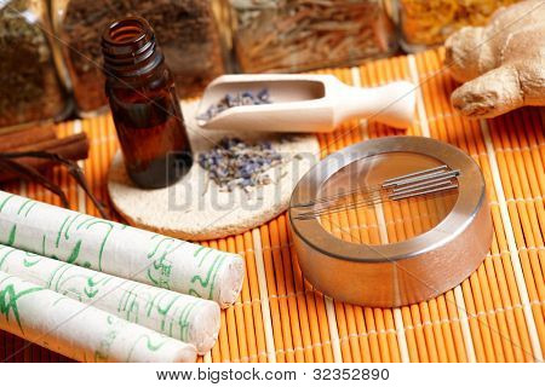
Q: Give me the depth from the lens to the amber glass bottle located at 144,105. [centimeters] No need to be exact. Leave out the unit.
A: 59
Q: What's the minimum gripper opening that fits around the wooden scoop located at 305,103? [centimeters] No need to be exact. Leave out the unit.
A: 2
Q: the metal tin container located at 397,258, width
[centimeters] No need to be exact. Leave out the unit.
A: 7
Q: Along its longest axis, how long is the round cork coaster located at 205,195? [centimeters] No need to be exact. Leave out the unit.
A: 8
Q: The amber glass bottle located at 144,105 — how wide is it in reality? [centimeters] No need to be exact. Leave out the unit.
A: 3
